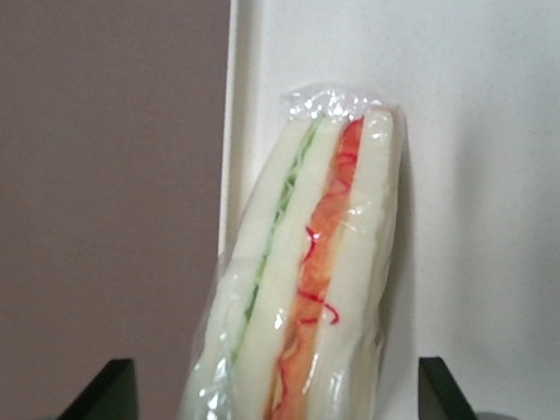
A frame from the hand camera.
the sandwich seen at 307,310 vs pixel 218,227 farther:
pixel 218,227
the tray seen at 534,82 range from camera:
16.8 cm
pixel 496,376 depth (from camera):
19.2 cm
